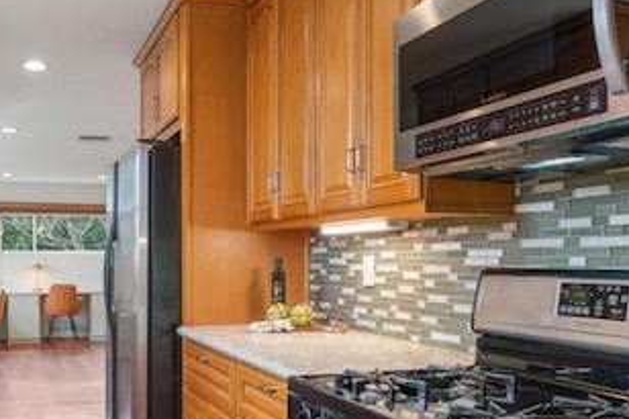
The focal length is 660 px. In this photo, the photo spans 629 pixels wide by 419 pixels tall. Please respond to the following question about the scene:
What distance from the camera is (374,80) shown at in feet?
7.02

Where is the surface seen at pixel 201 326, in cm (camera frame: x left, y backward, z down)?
(50, -285, 51)

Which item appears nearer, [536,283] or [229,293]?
[536,283]

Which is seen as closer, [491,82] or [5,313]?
[491,82]

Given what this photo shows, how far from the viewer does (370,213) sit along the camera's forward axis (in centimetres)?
217

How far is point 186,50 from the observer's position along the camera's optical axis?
2.97 m

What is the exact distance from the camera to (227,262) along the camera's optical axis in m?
2.95

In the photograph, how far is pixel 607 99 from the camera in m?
1.32

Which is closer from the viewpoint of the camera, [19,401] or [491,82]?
[491,82]

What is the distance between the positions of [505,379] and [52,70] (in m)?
3.41

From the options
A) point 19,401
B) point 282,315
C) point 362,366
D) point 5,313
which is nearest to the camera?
point 362,366

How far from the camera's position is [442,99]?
5.77ft

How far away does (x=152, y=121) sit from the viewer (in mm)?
3535

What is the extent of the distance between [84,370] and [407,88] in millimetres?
5491

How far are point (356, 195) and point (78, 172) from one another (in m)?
7.22

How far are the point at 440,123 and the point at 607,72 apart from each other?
19.0 inches

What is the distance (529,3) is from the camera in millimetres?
1523

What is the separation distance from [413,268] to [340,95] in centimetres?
65

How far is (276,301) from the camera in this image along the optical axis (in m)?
2.88

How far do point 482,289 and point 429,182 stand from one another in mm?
325

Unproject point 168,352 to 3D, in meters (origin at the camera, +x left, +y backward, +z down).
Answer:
(0.64, -2.82, 0.63)

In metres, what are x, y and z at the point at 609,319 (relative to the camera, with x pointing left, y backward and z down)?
(-0.62, -1.57, 0.25)

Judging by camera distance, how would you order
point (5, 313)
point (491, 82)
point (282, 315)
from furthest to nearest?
point (5, 313), point (282, 315), point (491, 82)
